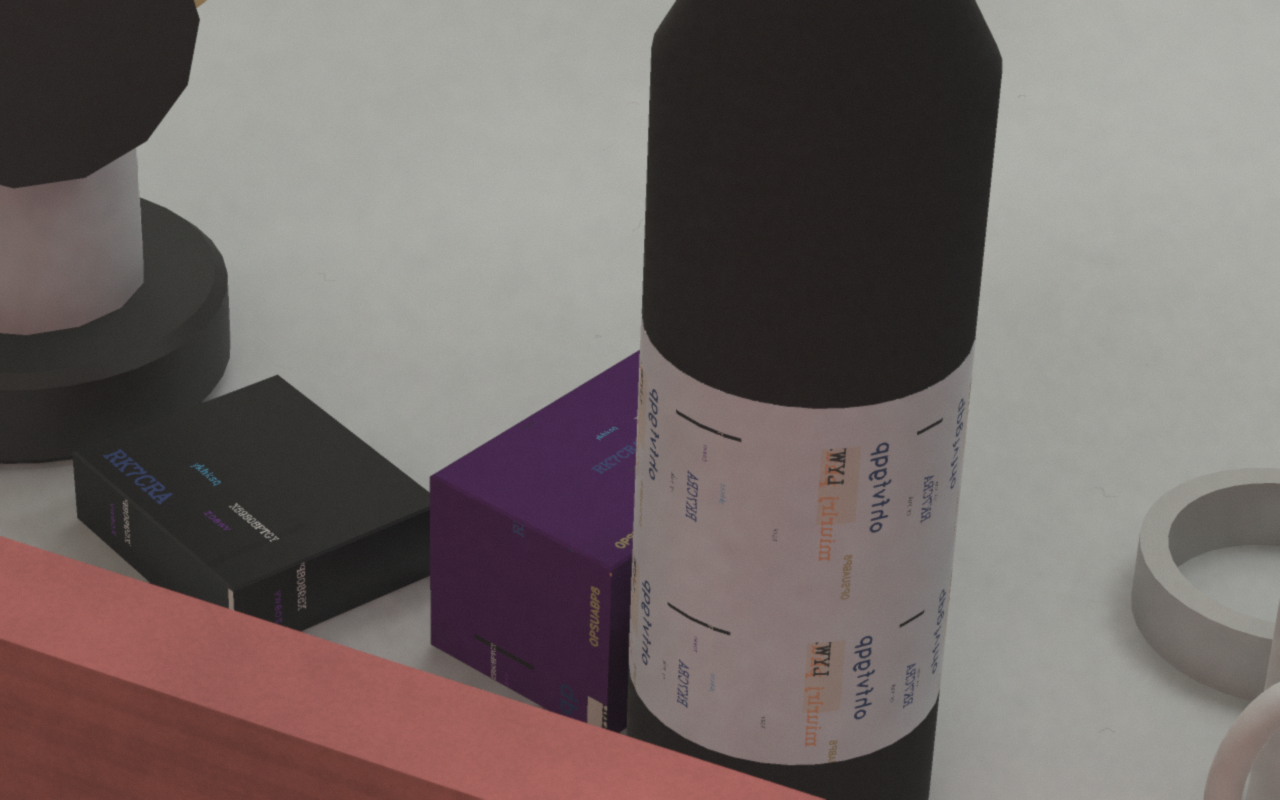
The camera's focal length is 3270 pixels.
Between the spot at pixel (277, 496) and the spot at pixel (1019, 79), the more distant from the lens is the spot at pixel (1019, 79).
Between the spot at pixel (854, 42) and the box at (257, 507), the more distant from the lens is the box at (257, 507).
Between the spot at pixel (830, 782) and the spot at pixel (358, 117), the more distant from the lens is the spot at pixel (358, 117).
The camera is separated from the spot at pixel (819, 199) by 79.2cm.
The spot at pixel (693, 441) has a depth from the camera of 84.4cm.
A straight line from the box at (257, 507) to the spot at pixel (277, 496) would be 0.8cm long.
